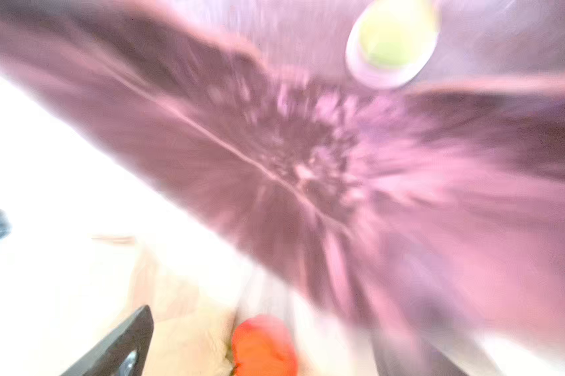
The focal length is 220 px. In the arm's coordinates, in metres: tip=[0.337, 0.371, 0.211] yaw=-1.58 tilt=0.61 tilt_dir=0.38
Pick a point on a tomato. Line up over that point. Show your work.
Tomato: pixel (264, 357)
Where the gripper would land: (294, 250)
Error right in the image ≈ -0.023 m
Error up in the image ≈ -0.083 m
Image right, in the arm's axes = (cos(yaw), sin(yaw)) = (cos(-1.58), sin(-1.58)) = (-0.009, -1.000)
Image up, in the arm's axes = (-sin(yaw), cos(yaw)) = (1.000, -0.009)
Move = error right · image right + error up · image up = -0.023 · (-0.009, -1.000) + (-0.083) · (1.000, -0.009) = (-0.083, 0.024) m
Goal = tip + move = (0.337, 0.371) + (-0.083, 0.024) = (0.254, 0.395) m
Length of the move = √((-0.083)² + 0.024²) = 0.086 m
Lined up already (within 0.02 m)? 0.086 ≥ 0.02, so no
